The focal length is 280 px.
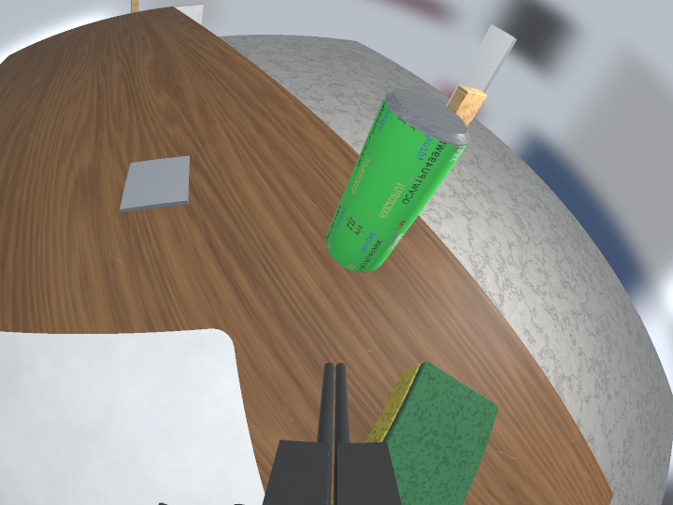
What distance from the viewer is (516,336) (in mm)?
235

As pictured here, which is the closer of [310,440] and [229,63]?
[310,440]

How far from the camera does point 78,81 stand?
0.939 feet

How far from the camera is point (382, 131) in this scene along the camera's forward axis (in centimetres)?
13.6

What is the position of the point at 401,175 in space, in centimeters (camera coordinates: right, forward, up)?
(3.4, 14.3, 4.1)

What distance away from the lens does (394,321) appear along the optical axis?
0.210 m

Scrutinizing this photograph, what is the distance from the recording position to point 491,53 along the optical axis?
1683 mm

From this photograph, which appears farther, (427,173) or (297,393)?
(297,393)

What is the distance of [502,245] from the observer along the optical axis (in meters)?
1.897

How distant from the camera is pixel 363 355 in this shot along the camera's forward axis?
18.7cm

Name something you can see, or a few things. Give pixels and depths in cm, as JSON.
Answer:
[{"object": "sponge", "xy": [434, 436], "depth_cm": 13.4}, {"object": "can", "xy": [394, 177], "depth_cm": 14.6}, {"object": "tile", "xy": [156, 184], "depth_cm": 21.3}]

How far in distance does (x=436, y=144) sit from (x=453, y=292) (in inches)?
6.31

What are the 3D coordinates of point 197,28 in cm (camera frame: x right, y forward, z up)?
(-37.6, 52.8, 60.6)

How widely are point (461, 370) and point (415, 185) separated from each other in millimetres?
153

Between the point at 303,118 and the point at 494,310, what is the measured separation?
12.65 inches

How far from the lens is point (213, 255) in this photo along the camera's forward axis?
0.198 metres

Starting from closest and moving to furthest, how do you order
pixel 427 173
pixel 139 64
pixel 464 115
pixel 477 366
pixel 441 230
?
pixel 427 173 → pixel 477 366 → pixel 139 64 → pixel 464 115 → pixel 441 230

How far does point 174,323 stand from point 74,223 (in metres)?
0.142
